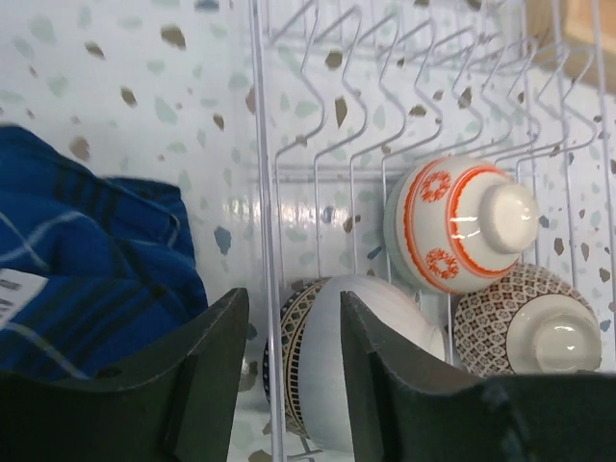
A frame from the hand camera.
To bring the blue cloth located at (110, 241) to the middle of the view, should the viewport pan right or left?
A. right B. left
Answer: B
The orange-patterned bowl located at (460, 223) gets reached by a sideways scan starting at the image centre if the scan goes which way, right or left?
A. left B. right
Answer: B
